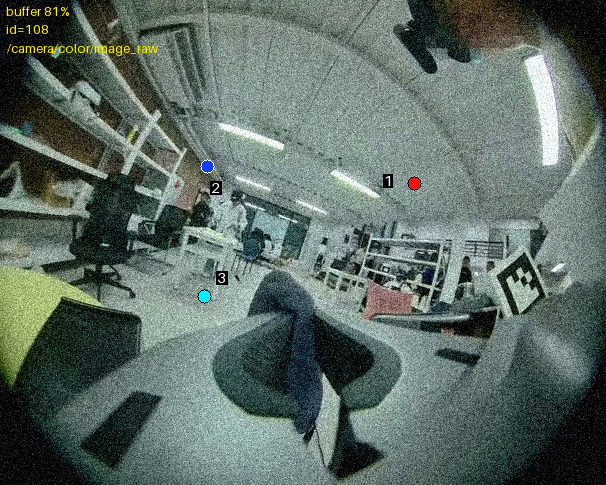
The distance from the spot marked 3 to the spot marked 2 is 424 cm.
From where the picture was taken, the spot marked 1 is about 249 cm away.
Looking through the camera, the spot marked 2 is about 385 cm away.
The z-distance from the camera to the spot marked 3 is 164 cm.
